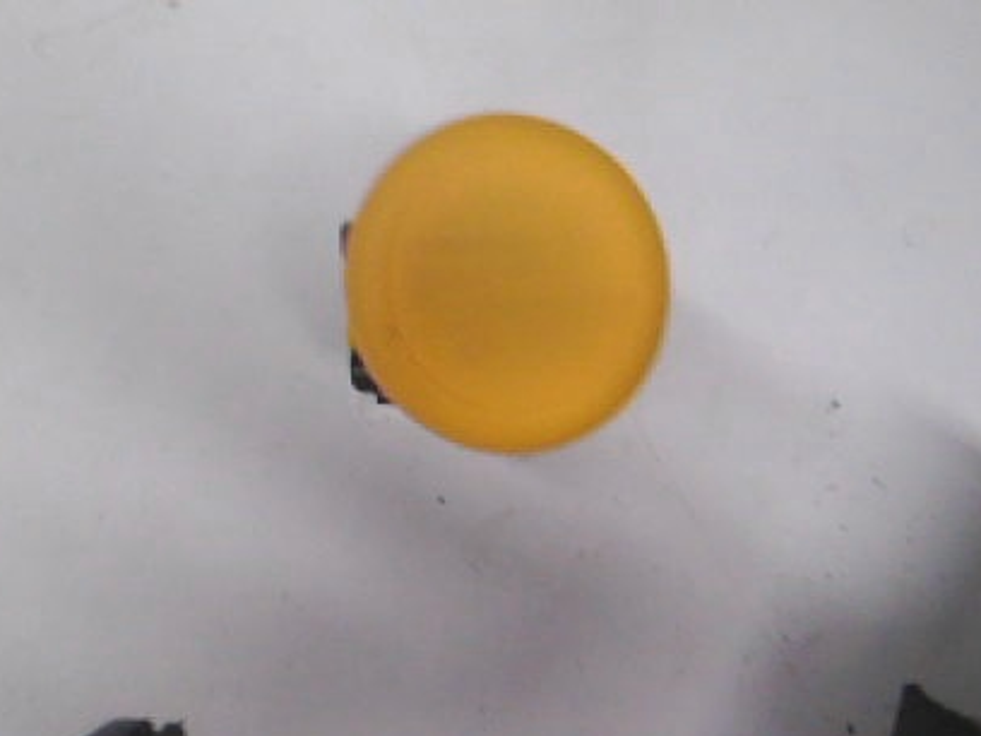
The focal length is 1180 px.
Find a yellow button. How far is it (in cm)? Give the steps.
Position in the image: (506, 265)
Endpoints: (507, 116), (507, 450)
Size in the image = 450 - 116 = 334 px
Real size ~ 3.8 cm
Depth = focal length * real size / size in the image = 1180 * 3.8 / 334 = 13.4 cm
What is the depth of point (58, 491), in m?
0.207
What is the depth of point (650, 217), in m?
0.140
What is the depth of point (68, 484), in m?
0.207
